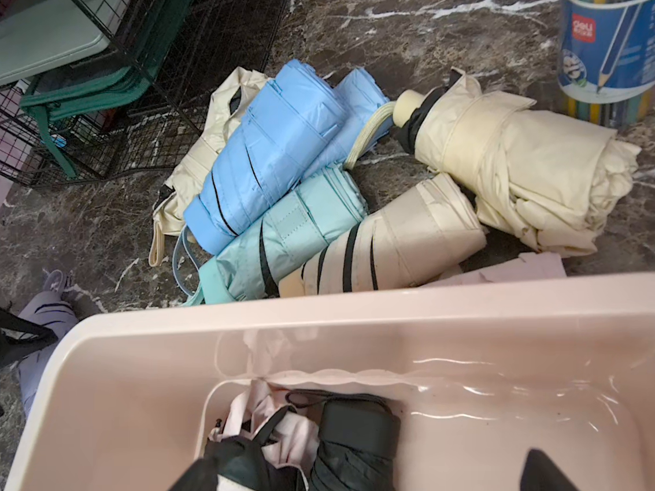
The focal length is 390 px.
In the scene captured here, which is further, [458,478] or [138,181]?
[138,181]

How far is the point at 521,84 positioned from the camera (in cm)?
31.8

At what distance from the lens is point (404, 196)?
0.28 metres

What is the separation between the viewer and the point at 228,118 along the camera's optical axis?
35.7 cm

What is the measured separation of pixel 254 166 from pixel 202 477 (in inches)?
10.03

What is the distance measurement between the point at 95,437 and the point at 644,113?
0.39m

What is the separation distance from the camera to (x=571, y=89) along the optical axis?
0.853 feet

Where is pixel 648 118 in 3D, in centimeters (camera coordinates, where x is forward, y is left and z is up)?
(26.2, -22.5, 8.3)

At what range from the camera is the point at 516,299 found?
0.12 meters

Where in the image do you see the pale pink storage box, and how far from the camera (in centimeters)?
[134, 345], 20.6 centimeters

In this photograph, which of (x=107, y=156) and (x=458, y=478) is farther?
(x=107, y=156)

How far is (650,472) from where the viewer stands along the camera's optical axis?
0.603 ft

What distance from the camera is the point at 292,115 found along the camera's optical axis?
308 mm

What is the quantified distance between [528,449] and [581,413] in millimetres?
36

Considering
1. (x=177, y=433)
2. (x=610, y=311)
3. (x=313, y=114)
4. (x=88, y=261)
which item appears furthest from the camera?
(x=88, y=261)

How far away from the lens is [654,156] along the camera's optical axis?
251mm

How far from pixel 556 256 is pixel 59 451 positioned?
0.28m

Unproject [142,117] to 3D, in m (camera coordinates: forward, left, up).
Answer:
(0.567, 0.258, 0.167)
